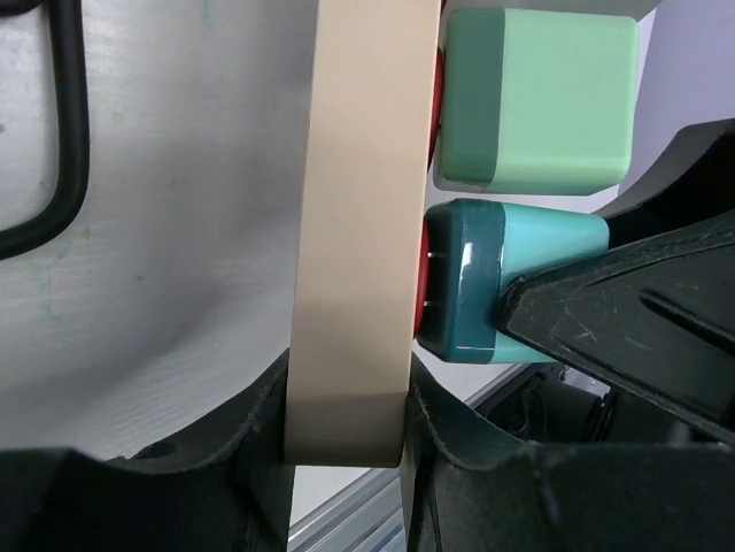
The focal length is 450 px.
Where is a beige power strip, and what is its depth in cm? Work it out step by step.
Position in the image: (376, 45)
Endpoints: (301, 226), (419, 236)
Size in pixels = √((419 − 301)² + (236 − 226)²) = 118 px
Actual size ≈ 2.5 cm
Depth = focal length × actual size / size in pixels = 450 × 2.5 / 118 = 9.5 cm
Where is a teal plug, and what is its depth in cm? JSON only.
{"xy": [486, 244], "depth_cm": 10.4}
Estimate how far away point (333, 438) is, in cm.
10.0
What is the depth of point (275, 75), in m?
0.156
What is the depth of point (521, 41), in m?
0.091
